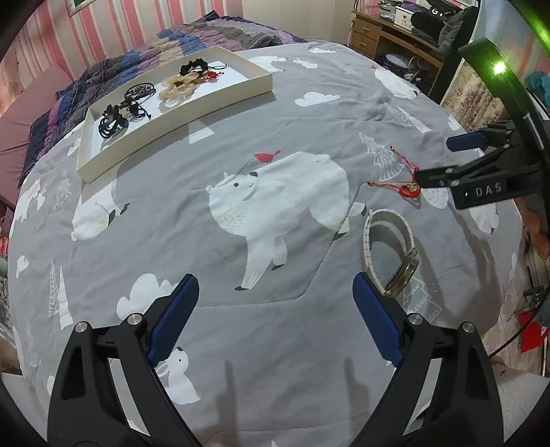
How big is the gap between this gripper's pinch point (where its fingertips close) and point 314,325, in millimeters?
68

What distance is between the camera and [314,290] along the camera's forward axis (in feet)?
0.56

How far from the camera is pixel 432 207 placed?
21.0 cm

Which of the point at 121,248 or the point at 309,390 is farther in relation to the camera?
the point at 121,248

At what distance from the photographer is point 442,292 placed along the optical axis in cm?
16.4

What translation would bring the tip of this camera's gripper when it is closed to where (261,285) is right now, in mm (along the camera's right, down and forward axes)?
(-11, 21, 43)

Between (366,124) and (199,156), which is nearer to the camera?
(199,156)

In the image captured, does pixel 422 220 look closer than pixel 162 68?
Yes

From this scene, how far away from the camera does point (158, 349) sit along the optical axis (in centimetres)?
6.1

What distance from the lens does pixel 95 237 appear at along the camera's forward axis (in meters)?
0.19

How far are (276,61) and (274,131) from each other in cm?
24.6

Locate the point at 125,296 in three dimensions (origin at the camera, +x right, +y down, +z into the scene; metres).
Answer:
(-0.147, 0.077, 0.162)

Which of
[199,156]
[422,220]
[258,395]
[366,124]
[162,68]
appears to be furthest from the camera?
[162,68]

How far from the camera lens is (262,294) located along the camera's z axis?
170 mm

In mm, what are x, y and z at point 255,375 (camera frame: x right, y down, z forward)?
(-16, 127, 138)

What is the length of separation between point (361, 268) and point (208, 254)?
0.14 metres

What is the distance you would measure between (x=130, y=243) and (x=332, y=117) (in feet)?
1.01

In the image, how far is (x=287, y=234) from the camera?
0.20 m

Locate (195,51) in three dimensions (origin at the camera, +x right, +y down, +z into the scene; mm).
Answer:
(-479, -1016, 924)

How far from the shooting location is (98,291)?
0.528ft

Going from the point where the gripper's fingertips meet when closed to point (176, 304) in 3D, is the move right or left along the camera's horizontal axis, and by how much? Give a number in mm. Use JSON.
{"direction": "left", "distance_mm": 45}

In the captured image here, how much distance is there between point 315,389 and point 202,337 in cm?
10.4

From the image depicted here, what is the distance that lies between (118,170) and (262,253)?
0.23m

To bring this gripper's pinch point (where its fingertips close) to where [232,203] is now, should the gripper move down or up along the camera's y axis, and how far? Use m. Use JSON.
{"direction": "up", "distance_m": 0.050}

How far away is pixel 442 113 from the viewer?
1.028 feet

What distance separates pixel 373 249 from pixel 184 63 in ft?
1.66

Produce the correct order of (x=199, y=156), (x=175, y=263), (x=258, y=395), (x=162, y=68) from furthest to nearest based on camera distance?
1. (x=162, y=68)
2. (x=199, y=156)
3. (x=175, y=263)
4. (x=258, y=395)
